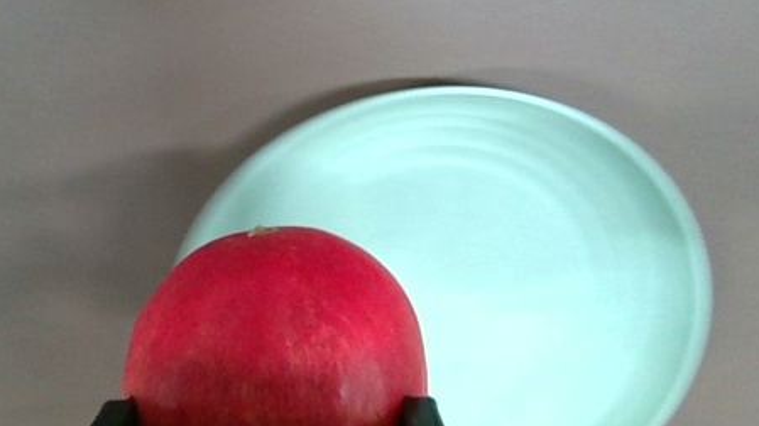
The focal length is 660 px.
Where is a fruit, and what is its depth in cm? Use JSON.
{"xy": [278, 359], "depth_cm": 13.1}
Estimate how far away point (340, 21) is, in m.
0.253
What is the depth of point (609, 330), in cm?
29.0
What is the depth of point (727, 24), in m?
0.252
